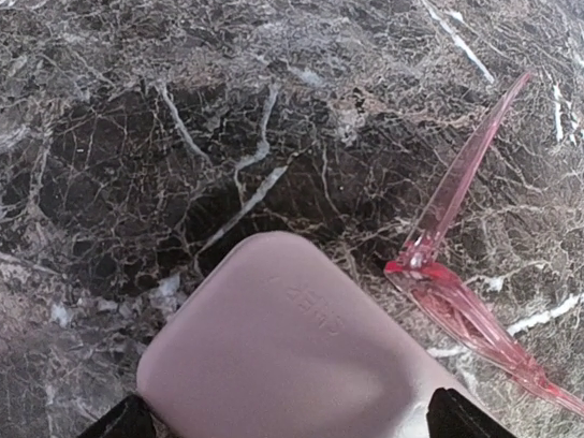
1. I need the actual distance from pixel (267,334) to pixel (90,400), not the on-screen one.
7.8 centimeters
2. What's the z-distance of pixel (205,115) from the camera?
13.3 centimeters
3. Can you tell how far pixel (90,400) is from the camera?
11.1 centimeters
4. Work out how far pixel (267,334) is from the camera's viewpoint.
9.7 centimeters
